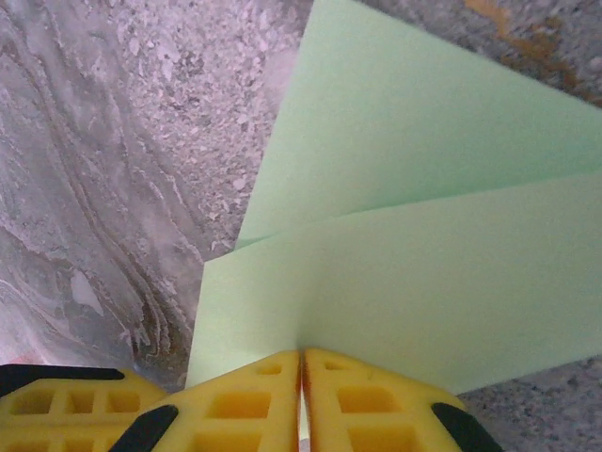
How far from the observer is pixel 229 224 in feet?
0.309

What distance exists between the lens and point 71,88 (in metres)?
0.113

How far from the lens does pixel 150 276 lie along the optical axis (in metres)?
0.120

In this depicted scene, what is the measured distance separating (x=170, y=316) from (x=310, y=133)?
0.083 meters

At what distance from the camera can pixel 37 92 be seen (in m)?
0.124

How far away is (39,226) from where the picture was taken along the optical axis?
0.153 meters

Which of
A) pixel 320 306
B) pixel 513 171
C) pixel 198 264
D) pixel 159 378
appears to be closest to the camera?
pixel 513 171

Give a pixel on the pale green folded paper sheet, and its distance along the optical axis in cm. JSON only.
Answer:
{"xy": [423, 282], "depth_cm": 6.6}

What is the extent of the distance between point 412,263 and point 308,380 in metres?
0.034

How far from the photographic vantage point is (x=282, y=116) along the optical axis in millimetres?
76

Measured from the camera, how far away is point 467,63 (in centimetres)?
5.5

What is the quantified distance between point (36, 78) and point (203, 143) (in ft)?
0.253

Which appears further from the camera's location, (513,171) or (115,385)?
(115,385)

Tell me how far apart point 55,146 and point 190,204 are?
6.6cm

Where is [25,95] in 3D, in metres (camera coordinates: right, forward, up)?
(-0.097, 0.128, 0.046)

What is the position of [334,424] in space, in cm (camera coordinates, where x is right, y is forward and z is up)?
(0.5, 5.8, -3.1)

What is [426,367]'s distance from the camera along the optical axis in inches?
2.82

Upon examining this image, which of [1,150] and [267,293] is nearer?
[267,293]
